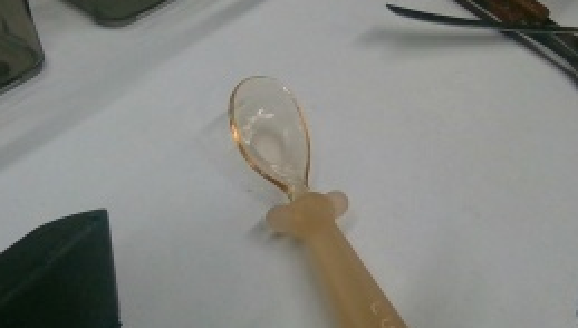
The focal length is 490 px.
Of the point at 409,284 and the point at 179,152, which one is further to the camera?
the point at 179,152

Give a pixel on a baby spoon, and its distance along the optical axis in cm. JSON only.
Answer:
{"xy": [338, 271], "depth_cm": 13.7}

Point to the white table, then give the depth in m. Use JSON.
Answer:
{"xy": [166, 295], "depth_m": 0.138}

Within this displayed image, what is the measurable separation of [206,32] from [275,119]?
0.204 ft

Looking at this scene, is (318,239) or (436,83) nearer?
(318,239)

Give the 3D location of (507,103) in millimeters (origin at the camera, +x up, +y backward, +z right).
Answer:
(27, -217, 99)

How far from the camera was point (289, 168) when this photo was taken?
0.18m

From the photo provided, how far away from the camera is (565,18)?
27.6 centimetres

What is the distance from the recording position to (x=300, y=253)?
0.15 meters

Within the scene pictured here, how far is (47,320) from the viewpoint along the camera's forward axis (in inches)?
2.52

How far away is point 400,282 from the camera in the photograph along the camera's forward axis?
0.490ft

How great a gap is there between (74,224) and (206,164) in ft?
0.32

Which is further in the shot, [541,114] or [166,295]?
[541,114]

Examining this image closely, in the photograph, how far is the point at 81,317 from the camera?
0.235 ft

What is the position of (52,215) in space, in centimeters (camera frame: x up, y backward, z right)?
(-1.6, -15.2, -7.3)

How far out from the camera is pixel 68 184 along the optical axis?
0.16 metres

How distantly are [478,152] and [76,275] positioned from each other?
0.16 metres

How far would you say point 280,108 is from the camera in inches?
7.75

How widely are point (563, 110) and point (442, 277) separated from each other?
0.386 ft
